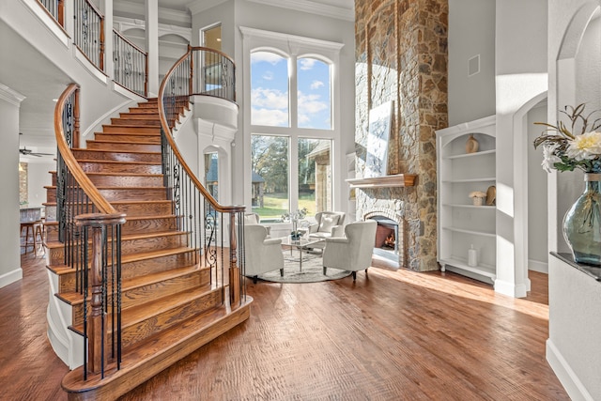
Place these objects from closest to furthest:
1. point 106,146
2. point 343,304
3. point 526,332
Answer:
point 526,332 → point 343,304 → point 106,146

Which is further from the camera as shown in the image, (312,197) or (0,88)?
(312,197)

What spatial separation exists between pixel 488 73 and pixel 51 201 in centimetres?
599

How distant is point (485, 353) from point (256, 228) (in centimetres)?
310

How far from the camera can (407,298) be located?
4.13m

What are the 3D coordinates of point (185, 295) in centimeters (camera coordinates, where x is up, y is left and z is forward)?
(-89, 108, 316)

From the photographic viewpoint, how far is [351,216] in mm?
9258

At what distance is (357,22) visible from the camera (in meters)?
7.50

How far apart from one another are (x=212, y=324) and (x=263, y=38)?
7.73m

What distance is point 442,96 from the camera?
5.66 m

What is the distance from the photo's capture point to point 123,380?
215cm

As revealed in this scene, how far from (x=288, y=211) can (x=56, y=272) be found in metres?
6.55

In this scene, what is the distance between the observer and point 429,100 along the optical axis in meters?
5.58

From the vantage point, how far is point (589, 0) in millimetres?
1977

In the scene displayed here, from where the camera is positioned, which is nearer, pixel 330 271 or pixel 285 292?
pixel 285 292

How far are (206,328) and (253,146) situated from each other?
6310mm

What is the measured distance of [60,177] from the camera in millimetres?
3131

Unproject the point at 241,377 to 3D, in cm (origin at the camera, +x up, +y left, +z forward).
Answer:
(-125, 42, 238)

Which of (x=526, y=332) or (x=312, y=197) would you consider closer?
(x=526, y=332)

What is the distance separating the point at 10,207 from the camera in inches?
196

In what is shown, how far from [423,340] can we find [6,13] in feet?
15.5

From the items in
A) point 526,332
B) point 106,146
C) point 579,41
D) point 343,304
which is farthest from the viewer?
point 106,146

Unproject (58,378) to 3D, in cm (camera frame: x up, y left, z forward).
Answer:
(-126, 171, 238)
